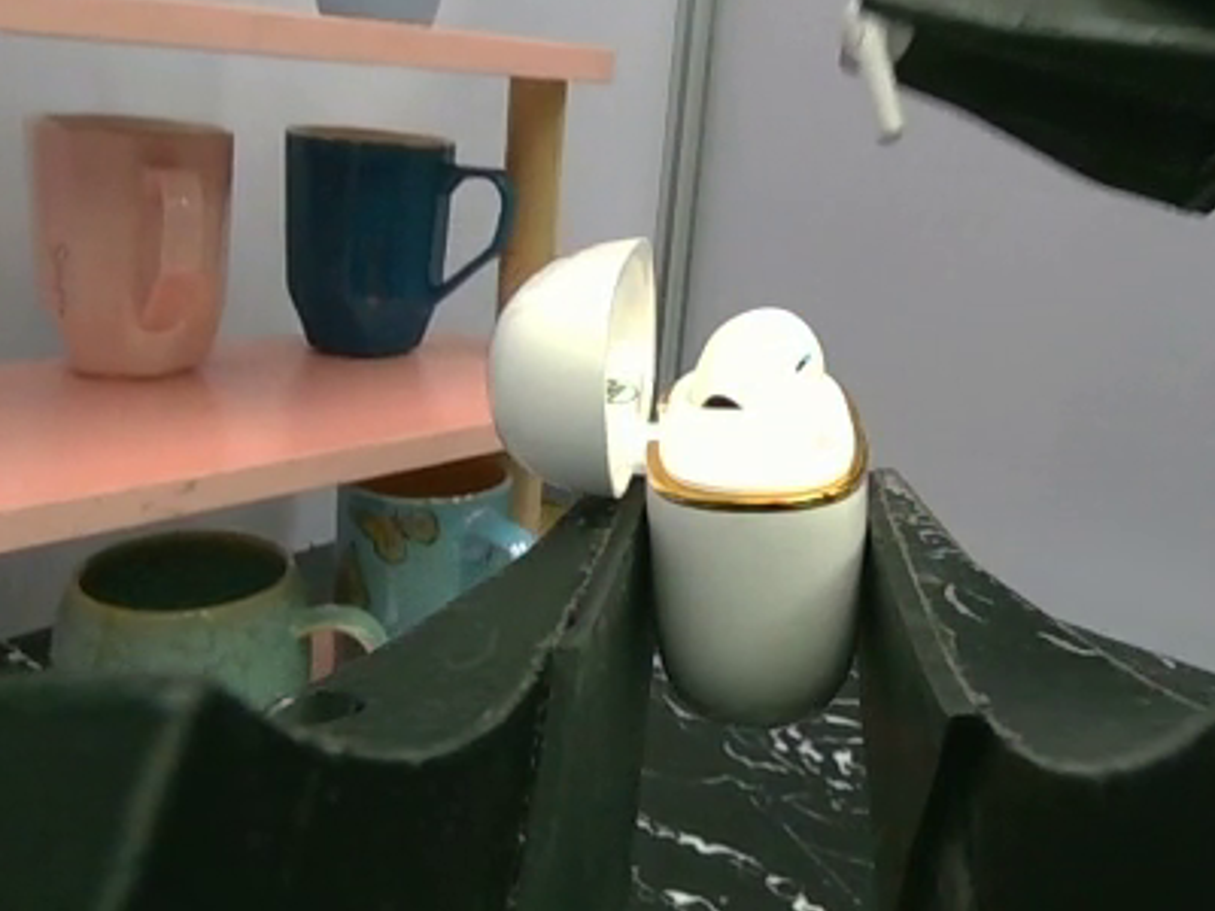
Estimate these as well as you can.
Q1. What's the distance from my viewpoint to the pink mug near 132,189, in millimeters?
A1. Approximately 489 mm.

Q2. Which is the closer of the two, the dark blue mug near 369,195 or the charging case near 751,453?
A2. The charging case is closer to the camera.

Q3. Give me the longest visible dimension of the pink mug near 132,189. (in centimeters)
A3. About 11.4 cm, I think.

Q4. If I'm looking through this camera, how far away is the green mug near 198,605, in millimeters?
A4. Its depth is about 535 mm.

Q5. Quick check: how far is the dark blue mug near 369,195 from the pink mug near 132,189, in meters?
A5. I get 0.111 m.

